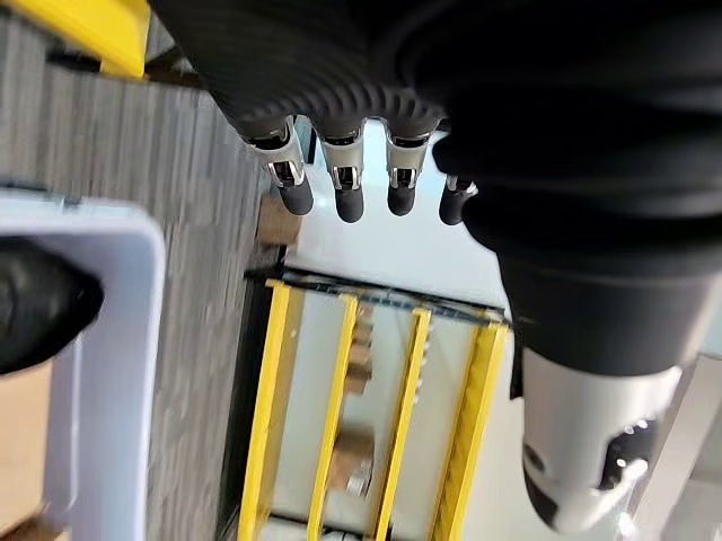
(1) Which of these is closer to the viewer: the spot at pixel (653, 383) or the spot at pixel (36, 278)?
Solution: The spot at pixel (653, 383) is closer.
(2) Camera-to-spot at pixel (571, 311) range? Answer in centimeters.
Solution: Depth: 6.8 cm.
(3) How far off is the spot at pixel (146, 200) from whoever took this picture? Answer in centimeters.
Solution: Maybe 80.8 cm.
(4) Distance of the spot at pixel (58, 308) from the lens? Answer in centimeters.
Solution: I'd estimate 32.7 cm.
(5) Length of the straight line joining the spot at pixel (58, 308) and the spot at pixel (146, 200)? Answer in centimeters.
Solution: Close to 57.6 cm.
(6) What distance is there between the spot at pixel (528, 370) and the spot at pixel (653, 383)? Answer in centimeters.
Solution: About 2.4 cm, straight-line.
